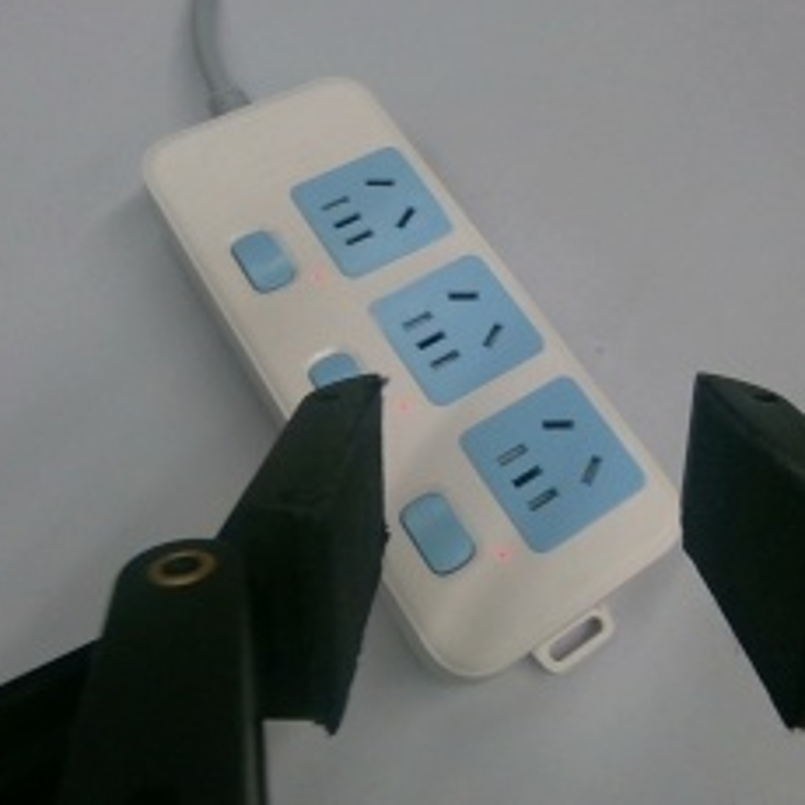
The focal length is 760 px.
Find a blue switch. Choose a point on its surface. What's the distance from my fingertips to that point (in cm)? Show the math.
Where the fingertips would meet: at (534, 435), depth ≈ 11.4 cm
Blue switch: at (428, 519), depth ≈ 17.4 cm
Ahead = object depth - fingertip depth = 17.4 - 11.4 = 6.0 cm
Right of the fingertips ≈ -1.9 cm
Down from the fingertips ≈ 2.3 cm
Total distance = sqrt(ahead^2 + right^2 + down^2) = sqrt(6.0^2 + (-1.9)^2 + 2.3^2) = 6.7 cm
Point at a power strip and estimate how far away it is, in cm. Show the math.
Pixel: (358, 285)
Opposite edges: (268, 103), (591, 648)
Apparent size = sqrt((591 - 268)^2 + (648 - 103)^2) = 634 px
Actual size ≈ 17.4 cm
Distance = focal length * actual size / apparent size = 760 * 17.4 / 634 = 20.9 cm
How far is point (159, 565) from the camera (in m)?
0.07
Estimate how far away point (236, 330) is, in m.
0.19
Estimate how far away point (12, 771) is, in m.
0.06
